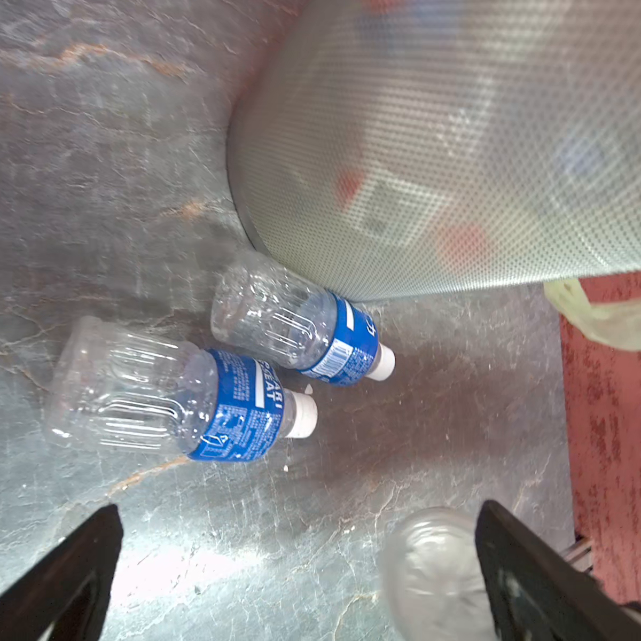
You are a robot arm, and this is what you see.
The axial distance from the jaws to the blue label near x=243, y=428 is 100 mm.
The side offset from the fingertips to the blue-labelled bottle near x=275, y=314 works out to 12 mm to the left.
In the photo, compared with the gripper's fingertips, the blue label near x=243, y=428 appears higher.
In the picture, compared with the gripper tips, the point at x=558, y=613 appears lower.
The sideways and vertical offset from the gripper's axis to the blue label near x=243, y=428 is 30 mm to the left and 61 mm down.
